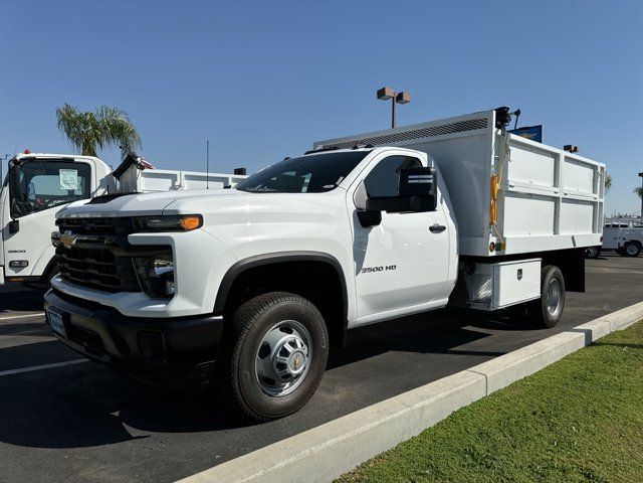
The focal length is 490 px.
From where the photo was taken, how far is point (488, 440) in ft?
10.2

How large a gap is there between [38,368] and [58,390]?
2.59 ft

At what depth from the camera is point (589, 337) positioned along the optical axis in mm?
5500

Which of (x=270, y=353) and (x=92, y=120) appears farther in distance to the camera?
(x=92, y=120)

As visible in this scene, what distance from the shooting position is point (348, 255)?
378 cm

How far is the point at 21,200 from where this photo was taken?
7484mm

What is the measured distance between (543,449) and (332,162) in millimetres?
2814

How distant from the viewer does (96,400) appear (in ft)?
12.7

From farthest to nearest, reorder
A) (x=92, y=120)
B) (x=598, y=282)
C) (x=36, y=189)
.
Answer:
(x=92, y=120) → (x=598, y=282) → (x=36, y=189)

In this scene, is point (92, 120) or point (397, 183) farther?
point (92, 120)

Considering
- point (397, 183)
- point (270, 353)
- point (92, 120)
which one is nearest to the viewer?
point (270, 353)

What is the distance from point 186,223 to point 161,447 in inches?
56.7

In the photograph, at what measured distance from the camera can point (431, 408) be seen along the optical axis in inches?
130

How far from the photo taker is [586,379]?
4230 millimetres

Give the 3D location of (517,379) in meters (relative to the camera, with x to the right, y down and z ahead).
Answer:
(1.70, 1.20, 4.23)

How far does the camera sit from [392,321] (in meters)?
7.01

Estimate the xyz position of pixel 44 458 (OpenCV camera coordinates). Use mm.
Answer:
(-1675, 1310, 2957)

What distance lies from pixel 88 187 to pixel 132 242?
19.4 feet

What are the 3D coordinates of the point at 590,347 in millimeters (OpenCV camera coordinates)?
(2940, 1159, 5344)

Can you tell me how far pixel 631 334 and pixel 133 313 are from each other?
5.78 m

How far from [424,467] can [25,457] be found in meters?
2.39

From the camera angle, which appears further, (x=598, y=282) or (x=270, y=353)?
(x=598, y=282)

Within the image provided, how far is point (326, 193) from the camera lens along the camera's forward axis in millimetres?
3801
